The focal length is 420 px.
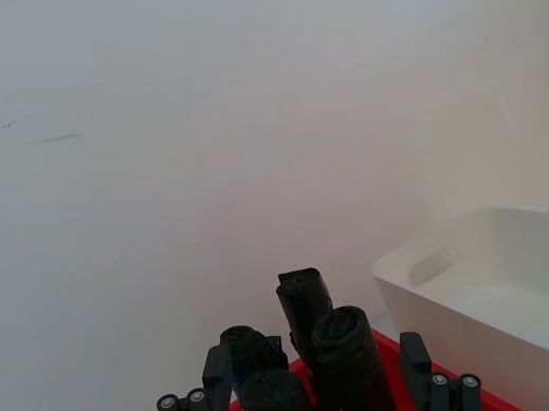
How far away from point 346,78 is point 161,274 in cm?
31.4

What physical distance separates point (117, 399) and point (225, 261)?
0.595 feet

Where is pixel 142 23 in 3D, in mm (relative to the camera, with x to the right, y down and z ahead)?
(-127, -176, 412)

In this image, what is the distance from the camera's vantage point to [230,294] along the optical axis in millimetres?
478

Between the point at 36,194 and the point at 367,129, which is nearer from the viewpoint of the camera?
the point at 36,194

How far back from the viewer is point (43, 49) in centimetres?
38.3

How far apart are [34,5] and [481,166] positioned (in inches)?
23.18

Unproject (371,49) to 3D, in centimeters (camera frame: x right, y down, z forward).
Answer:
(12.2, -19.5, 51.7)

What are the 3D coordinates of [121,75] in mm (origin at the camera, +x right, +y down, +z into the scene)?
(-147, -125, 410)

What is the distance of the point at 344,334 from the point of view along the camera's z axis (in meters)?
0.288

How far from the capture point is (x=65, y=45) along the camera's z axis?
15.32 inches

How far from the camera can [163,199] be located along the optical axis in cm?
43.8

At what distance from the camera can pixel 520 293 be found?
0.496 meters

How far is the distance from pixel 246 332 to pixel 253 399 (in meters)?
0.086

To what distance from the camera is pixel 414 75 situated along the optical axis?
0.548 m

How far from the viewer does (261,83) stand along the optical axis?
0.466m

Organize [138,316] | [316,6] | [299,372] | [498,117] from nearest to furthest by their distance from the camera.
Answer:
[299,372]
[138,316]
[316,6]
[498,117]

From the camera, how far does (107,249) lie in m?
0.421

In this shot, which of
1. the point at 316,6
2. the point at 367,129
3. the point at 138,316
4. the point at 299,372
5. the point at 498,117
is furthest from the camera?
the point at 498,117

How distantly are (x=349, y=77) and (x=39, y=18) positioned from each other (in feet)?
1.068

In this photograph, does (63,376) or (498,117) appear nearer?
(63,376)

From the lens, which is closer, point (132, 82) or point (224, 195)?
point (132, 82)

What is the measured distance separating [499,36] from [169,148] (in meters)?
0.512
